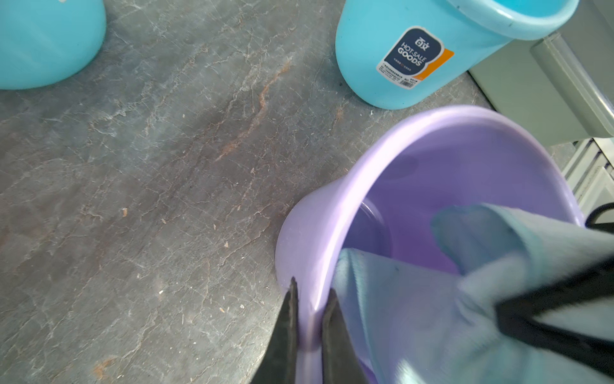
How far away does the blue bucket at (369, 85) sit from the point where this was shot in cm? Answer in a sentence. -> That's 29.1 cm.
distance the blue bucket at (369, 85) and the surface at (514, 135)
Give it in cm. Tell me briefly. -> Somewhere around 19.8 cm.
Compute the depth of the surface at (171, 134) in camera coordinates. Give it in cm. Answer in a sentence. -> The camera is 26.0 cm from the surface at (171, 134).
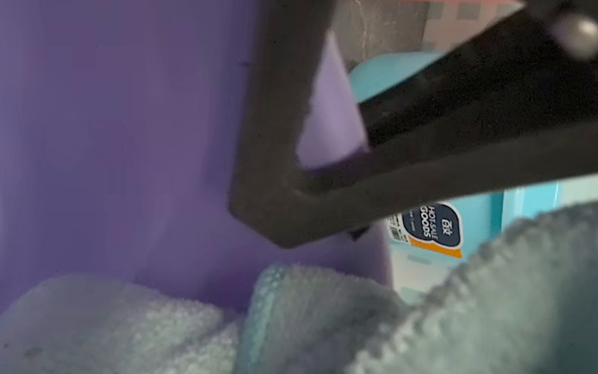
How far away does the surface at (244, 205) sit from the point where this was shot in cm? Answer in a sentence. -> That's 10.8 cm.
distance the surface at (245, 154) and the surface at (579, 166)
Give it in cm. Tell me briefly. -> Somewhere around 5.6 cm.
Compute the depth of the surface at (361, 118) in camera coordinates. Give it in cm. Answer in a sentence. -> The camera is 9.7 cm from the surface at (361, 118).
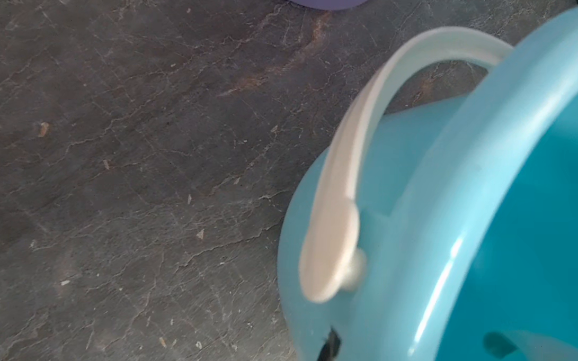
How far away does the surface at (247, 98) sit from the point where this was shot in cm? Answer in a sentence. -> That's 28.9 cm.
distance the surface at (8, 118) and the surface at (177, 216)
Give it in cm. Tell me briefly. -> Somewhere around 11.1 cm.
Compute the depth of the surface at (201, 12) in camera coordinates. Give it in cm. Answer in a sentence. -> The camera is 29.3 cm from the surface at (201, 12).
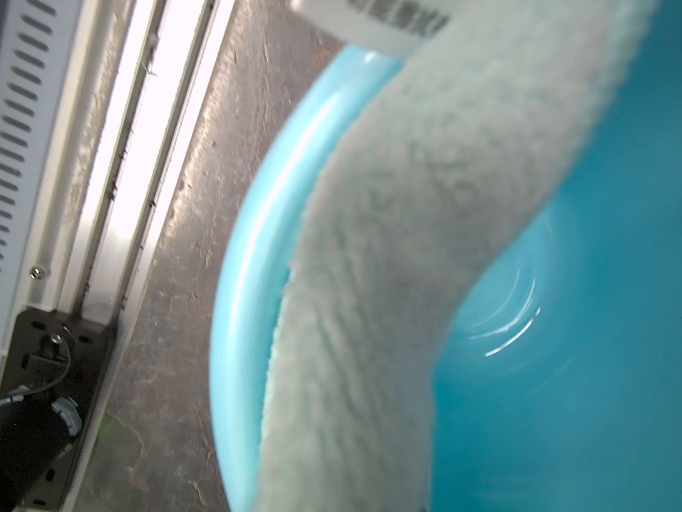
How far away does the surface at (13, 431) sit from the point where this was shot in cm? Answer in a sentence. -> That's 25.2 cm.
distance the surface at (163, 104) and the surface at (104, 179)
Give it in cm. Tell me briefly. -> Somewhere around 7.5 cm.
Compute the depth of the surface at (29, 20) in camera coordinates. Give it in cm. Answer in a sentence. -> The camera is 20.2 cm from the surface at (29, 20).
